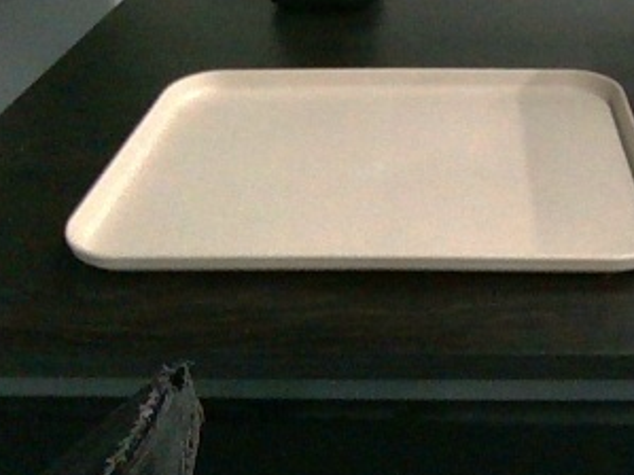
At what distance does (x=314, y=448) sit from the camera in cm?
38.9

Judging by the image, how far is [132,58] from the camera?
26.28 inches

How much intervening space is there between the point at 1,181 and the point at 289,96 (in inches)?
7.20

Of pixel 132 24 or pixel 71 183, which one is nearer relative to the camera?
pixel 71 183

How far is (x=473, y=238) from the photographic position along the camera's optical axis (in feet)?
1.380

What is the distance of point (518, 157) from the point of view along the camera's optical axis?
19.06 inches

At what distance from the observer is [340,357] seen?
0.368 metres

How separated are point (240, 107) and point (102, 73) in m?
0.133

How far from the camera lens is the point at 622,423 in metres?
0.354

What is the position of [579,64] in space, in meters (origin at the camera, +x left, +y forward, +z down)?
(-0.189, 0.590, -0.125)

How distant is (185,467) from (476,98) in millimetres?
482

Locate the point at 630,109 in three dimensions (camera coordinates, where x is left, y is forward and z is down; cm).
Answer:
(-20.3, 52.7, -8.3)

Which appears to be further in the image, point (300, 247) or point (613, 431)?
point (300, 247)

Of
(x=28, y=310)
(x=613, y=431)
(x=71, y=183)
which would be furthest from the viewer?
(x=71, y=183)

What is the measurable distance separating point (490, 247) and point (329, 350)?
100 mm

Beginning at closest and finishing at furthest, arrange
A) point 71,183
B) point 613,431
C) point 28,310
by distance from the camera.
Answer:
1. point 613,431
2. point 28,310
3. point 71,183

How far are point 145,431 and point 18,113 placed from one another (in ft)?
1.806

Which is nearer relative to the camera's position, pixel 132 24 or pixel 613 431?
pixel 613 431

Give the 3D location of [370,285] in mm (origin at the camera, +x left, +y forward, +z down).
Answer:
(-26, 405, 22)

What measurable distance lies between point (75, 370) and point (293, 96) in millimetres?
258

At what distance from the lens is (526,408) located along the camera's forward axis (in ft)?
1.199

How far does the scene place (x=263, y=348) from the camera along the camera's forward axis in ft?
1.236

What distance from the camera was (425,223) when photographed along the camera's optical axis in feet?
1.432
